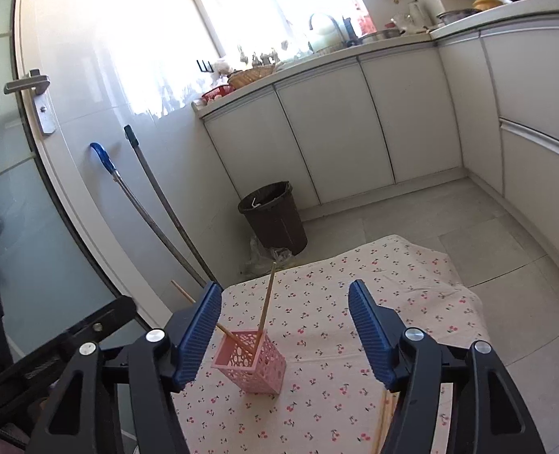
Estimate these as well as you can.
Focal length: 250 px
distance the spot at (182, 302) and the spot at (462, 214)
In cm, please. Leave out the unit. 116.4
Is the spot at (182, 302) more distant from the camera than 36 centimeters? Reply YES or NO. YES
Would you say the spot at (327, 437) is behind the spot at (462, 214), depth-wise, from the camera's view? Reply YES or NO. NO
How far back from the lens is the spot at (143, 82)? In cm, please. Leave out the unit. 77.4
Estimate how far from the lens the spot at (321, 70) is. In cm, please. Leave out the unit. 93.4
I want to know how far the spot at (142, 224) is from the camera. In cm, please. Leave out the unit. 68.9
